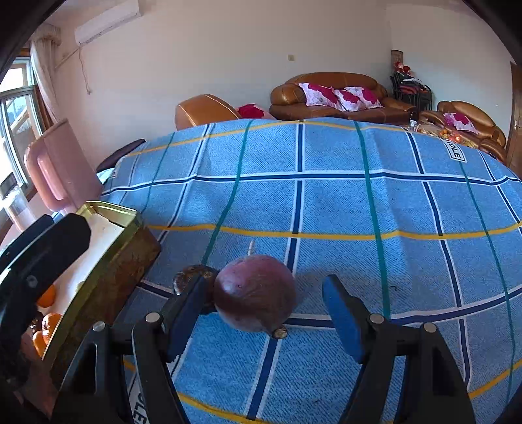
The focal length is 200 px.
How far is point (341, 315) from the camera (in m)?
0.081
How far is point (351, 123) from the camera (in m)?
0.230
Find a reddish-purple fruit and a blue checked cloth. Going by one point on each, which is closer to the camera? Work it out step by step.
Reddish-purple fruit: pixel (254, 290), depth ≈ 10.4 cm
Blue checked cloth: pixel (414, 219), depth ≈ 15.8 cm
Depths: 10.4 < 15.8
Closer: reddish-purple fruit
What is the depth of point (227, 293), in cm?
10.8
